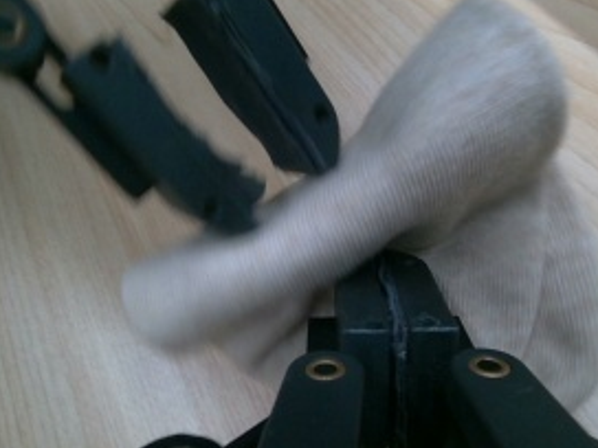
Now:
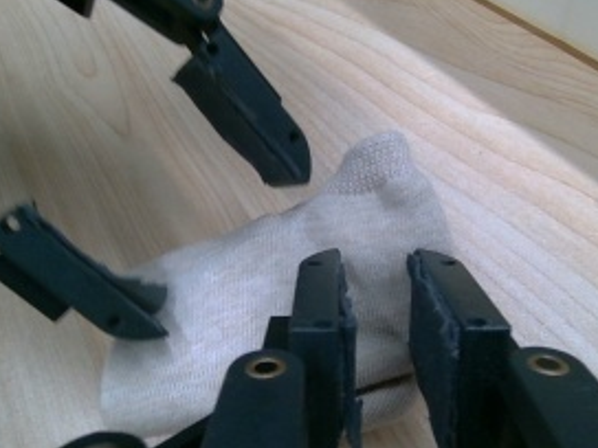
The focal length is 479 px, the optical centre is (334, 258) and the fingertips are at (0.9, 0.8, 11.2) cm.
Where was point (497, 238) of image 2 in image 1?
[565, 169]
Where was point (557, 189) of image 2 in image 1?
out of view
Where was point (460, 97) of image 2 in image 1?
[533, 16]
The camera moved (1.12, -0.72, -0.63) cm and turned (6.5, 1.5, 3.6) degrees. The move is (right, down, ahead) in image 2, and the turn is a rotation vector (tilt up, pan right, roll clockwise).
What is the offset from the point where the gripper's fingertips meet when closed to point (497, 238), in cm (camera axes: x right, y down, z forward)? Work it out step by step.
In image 1: (565, 169)
Lens distortion: small
Without the rotation = (565, 169) rotated by (-6.5, -1.5, -3.6) degrees = (542, 212)
Disparity in x = 542 - 497 = 45 px
Pixels from centre = 542 - 334 = 208 px
Depth = (focal length * move right - pixels from centre * move ahead) / disparity = (479 * 1.12 - 208 * (-0.63)) / 45 = (536.48 - (-131.04)) / 45 = 667.52 / 45 = 14.8 cm
Right of the camera = (x - centre x) * depth / focal length = (497 - 334) * 14.8 / 479 = 5.0 cm
Down from the camera = (y - centre y) * depth / focal length = (238 - 258) * 14.8 / 479 = -0.6 cm
Offset = (right, down, depth) - fingertips = (5.0, -0.6, 14.8) - (0.9, 0.8, 11.2) = (4.1, -1.4, 3.6) cm
Would the fingertips close on that exact spot? no
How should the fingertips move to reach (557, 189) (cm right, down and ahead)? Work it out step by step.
In image 1: out of view, so can't triangulate
Depth by eye ~ 14.9 cm
Right of the camera = (x - centre x) * depth / focal length = (557 - 334) * 14.9 / 479 = 6.9 cm
Down from the camera = (y - centre y) * depth / focal length = (189 - 258) * 14.9 / 479 = -2.1 cm
Offset = (right, down, depth) - fingertips = (6.9, -2.1, 14.9) - (0.9, 0.8, 11.2) = (6.0, -2.9, 3.7) cm
Would the fingertips close on that exact spot? no
